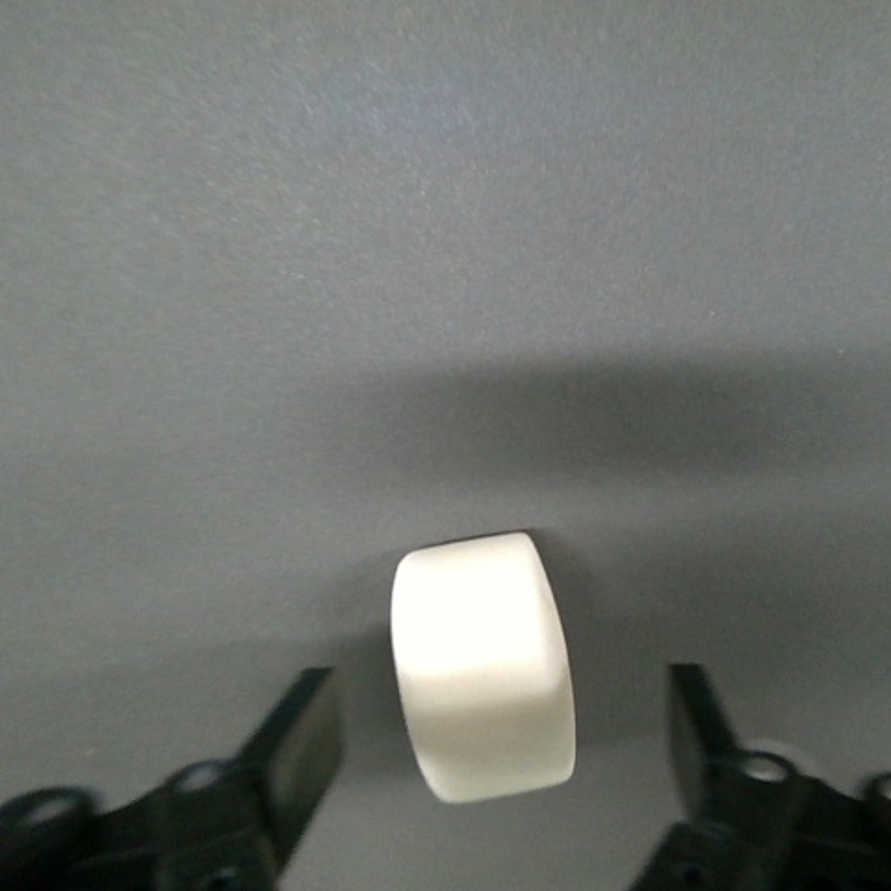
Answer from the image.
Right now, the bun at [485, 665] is 3 cm from the gripper tips.
